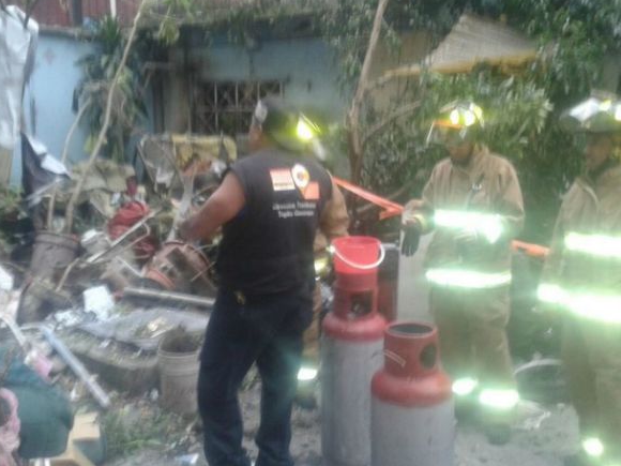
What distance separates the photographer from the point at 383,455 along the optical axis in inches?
131

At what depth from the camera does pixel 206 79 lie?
9.92 metres

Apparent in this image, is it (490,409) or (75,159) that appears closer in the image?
(490,409)

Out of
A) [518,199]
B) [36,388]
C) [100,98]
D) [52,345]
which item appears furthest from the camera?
[100,98]

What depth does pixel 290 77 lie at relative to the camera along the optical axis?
873 centimetres

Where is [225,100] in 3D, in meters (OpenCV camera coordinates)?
(-1.16, -1.81, 9.77)

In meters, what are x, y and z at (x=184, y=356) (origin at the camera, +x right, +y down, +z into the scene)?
(-0.79, 0.77, 4.52)

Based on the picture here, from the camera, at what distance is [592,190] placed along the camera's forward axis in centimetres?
339

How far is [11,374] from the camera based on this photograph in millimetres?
2840

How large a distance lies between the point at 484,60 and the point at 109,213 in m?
4.49

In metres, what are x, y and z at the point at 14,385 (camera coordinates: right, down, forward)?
(-1.13, 0.58, 2.78)

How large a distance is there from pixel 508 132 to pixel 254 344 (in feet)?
10.8

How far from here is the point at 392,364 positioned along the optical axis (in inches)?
130

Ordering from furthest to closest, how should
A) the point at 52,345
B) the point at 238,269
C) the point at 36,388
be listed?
1. the point at 52,345
2. the point at 238,269
3. the point at 36,388

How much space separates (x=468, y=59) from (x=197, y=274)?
10.3 ft

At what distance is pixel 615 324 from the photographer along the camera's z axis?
10.7 feet

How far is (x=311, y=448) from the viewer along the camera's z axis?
14.0 ft

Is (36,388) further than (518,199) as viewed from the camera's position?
No

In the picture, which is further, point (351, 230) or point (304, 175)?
point (351, 230)

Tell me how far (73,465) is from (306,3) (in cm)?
638

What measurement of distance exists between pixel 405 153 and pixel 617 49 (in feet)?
6.50

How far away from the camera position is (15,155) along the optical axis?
28.3 ft

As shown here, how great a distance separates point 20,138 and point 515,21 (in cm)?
553
